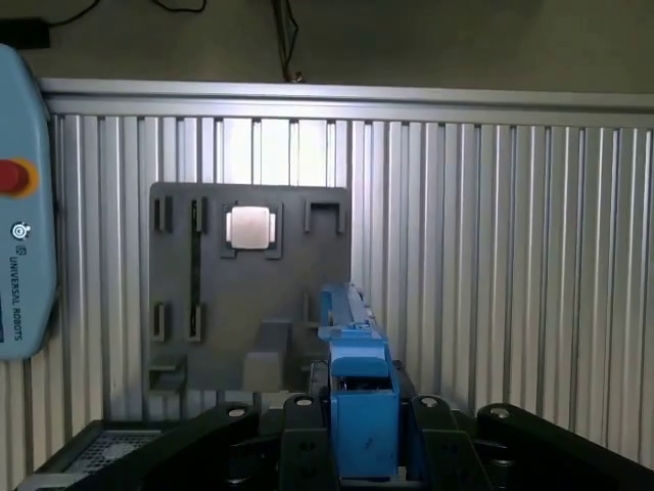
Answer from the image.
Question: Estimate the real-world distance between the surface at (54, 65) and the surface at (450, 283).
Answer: Close to 131.9 centimetres.

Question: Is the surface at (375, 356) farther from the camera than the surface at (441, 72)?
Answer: no

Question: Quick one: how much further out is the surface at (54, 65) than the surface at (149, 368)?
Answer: Approximately 78.6 centimetres.

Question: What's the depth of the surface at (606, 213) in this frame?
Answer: It's roughly 44.8 centimetres from the lens.

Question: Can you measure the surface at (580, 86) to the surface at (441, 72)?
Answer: Somewhere around 45.6 centimetres.

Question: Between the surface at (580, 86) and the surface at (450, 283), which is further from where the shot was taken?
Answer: The surface at (580, 86) is further away.

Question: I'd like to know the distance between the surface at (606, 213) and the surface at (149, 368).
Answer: About 51.3 centimetres.

